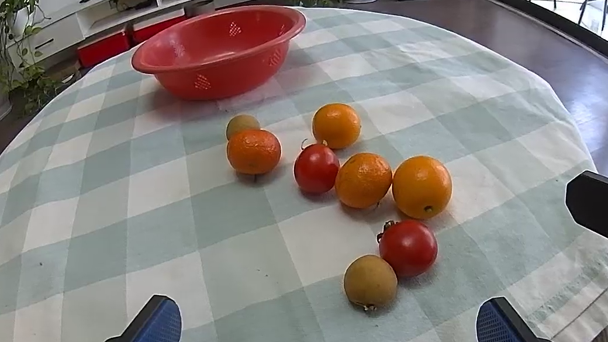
Which direction, right or left, would a robot push the small brown fruit at (369, 283) to get it to the red bowl at (185, 53)? -> Left
Direction check: does moving the red bowl at (185, 53) to the red tomato at (317, 164) mean going left or right in the image? -> Right
As seen in the frame, should the red bowl at (185, 53) be carried up or down to reach the small brown fruit at (369, 283)? -> Down
